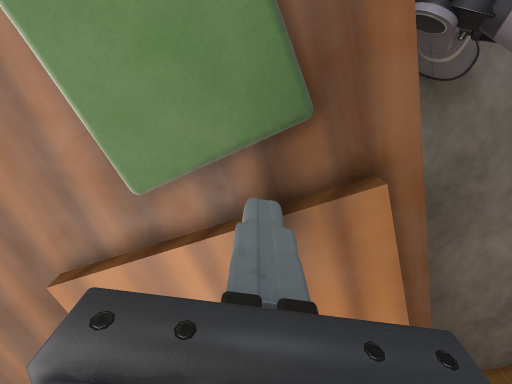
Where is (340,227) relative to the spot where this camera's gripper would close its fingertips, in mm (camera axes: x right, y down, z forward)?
(51, 6, 7)

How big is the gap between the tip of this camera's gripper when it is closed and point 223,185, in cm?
3.4

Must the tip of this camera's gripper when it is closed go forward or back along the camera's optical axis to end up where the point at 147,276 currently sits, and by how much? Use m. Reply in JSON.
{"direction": "forward", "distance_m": 0.023}

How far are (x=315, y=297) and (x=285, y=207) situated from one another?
0.239ft

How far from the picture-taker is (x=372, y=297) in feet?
0.60

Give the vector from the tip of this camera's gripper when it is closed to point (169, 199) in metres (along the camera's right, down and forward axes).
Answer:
(-0.060, -0.012, 0.016)

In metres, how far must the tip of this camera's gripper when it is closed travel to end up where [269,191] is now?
0.02

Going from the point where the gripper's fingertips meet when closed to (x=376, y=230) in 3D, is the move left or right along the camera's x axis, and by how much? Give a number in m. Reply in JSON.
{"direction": "right", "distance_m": 0.074}

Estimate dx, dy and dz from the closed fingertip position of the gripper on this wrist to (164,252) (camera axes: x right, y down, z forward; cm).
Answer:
(-6.3, 2.3, 1.5)

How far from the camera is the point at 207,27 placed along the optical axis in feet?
0.39

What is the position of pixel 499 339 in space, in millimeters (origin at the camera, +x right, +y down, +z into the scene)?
(1420, 860, 1469)

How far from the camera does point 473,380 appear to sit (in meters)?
0.06

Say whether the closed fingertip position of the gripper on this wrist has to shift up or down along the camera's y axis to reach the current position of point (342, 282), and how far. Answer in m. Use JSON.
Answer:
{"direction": "down", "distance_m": 0.047}

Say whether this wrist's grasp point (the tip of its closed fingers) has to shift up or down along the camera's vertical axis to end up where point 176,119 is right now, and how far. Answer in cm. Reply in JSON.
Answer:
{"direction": "up", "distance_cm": 5.6}

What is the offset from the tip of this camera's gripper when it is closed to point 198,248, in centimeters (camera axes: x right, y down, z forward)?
(-4.0, 2.0, 1.3)

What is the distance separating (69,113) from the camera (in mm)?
147

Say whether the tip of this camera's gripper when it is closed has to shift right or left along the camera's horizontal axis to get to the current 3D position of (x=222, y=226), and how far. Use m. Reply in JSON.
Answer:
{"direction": "left", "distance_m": 0.025}

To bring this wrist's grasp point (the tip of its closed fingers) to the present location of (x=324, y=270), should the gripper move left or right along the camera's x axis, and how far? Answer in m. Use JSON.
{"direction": "right", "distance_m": 0.045}

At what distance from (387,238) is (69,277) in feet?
0.73
